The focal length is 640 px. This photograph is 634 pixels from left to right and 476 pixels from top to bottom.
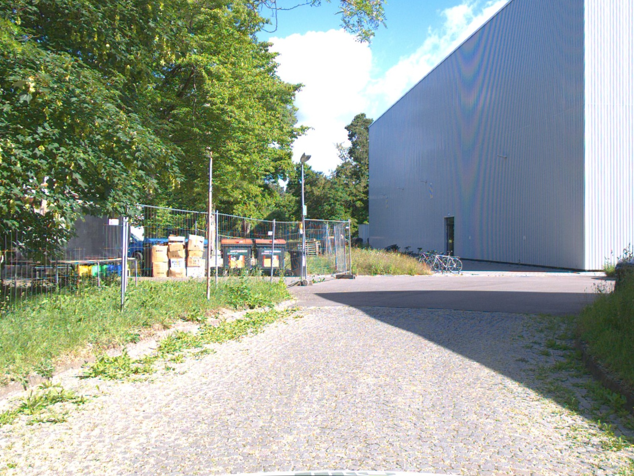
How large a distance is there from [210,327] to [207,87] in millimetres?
10396

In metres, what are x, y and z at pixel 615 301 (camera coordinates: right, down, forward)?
(4.54, 0.92, 9.77)

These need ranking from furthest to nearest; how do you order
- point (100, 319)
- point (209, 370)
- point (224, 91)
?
point (224, 91) → point (100, 319) → point (209, 370)

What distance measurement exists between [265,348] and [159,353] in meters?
1.44

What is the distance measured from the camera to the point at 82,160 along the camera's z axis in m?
7.69

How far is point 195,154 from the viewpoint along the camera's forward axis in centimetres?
2783

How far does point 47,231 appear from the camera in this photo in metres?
12.1

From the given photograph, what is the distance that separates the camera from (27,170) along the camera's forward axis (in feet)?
24.8

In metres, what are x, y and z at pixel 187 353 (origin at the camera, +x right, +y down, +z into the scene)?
(-1.75, 1.48, 8.62)

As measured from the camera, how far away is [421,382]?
6.70m

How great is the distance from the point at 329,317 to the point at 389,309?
1.71m

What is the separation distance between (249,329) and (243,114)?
10213 mm

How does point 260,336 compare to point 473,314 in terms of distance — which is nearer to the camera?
point 260,336

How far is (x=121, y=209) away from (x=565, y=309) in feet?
32.4

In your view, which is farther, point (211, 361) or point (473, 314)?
point (473, 314)

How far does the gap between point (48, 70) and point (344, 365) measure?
518 centimetres

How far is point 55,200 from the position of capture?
7798 mm

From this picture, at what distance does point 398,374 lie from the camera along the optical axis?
7023mm

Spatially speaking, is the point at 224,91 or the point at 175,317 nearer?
the point at 175,317

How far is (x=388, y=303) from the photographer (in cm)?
1466

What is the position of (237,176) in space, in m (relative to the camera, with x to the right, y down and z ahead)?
(-3.74, -2.75, 29.91)

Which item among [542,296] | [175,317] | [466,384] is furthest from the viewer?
[542,296]

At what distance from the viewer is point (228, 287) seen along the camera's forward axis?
1345cm
